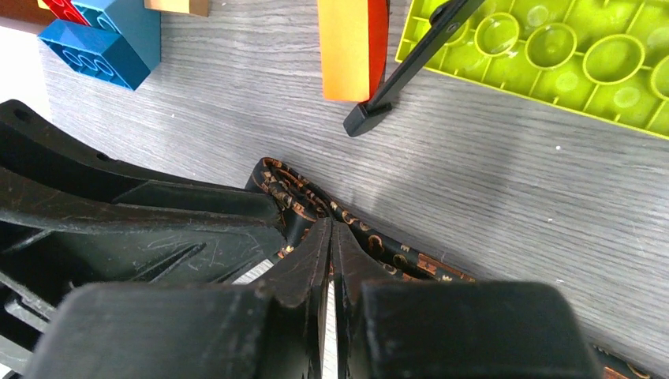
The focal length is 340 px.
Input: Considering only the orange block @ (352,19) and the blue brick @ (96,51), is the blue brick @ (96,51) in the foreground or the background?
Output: the background
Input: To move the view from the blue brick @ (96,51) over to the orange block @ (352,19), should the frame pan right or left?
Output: right
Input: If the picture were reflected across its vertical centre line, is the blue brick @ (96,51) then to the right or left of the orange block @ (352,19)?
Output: right
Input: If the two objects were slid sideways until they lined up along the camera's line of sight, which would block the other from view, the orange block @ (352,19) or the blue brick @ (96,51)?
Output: the orange block
